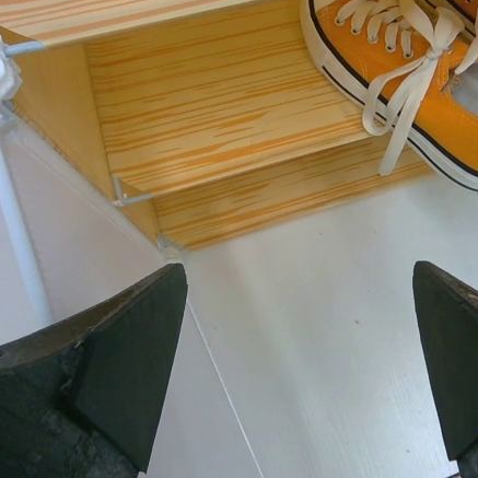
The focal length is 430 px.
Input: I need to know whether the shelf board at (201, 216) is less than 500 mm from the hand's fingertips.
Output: yes
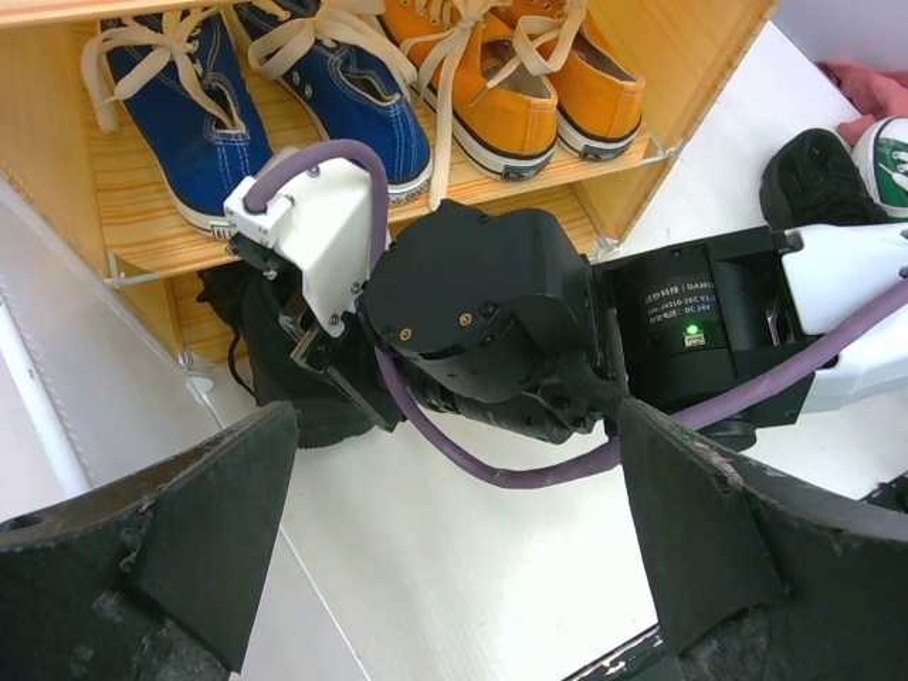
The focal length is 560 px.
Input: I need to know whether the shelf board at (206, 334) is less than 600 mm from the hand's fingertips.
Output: yes
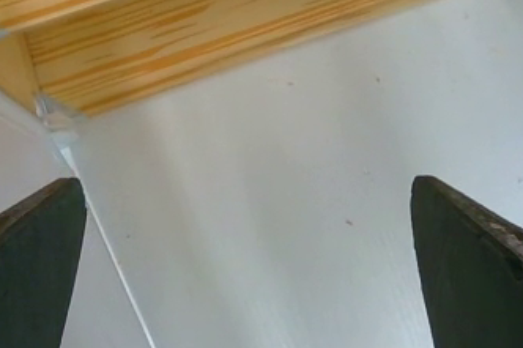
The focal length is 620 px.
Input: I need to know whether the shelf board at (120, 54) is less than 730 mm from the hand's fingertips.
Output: yes
